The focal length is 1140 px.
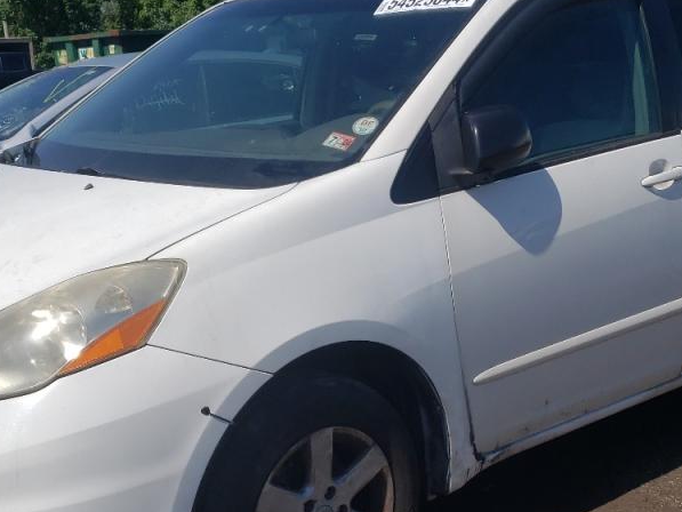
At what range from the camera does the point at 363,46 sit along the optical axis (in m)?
3.66

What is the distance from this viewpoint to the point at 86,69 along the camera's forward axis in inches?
371

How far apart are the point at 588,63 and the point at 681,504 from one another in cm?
154

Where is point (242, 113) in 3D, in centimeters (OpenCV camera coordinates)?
(-32, -46, 371)

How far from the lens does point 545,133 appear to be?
3568mm

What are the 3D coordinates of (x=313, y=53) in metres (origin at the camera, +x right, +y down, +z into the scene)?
(-0.09, -0.67, 3.81)

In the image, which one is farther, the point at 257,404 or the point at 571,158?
the point at 571,158

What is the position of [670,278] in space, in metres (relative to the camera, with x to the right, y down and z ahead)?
(1.10, 0.07, 3.78)

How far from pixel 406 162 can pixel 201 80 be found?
1080 millimetres

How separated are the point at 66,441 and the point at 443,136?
4.53ft

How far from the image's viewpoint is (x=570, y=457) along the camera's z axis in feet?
14.3

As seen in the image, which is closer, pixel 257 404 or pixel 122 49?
pixel 257 404

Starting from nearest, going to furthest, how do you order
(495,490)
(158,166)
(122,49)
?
(158,166) → (495,490) → (122,49)

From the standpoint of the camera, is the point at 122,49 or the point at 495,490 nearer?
the point at 495,490

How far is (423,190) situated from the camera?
3.19 m

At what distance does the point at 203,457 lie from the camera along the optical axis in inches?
107

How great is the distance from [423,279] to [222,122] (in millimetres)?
962

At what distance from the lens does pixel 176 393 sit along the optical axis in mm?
2663

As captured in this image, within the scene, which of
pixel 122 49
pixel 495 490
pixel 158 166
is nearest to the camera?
pixel 158 166

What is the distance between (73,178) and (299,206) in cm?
83

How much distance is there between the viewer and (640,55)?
154 inches

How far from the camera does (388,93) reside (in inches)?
133

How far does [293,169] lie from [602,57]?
126cm
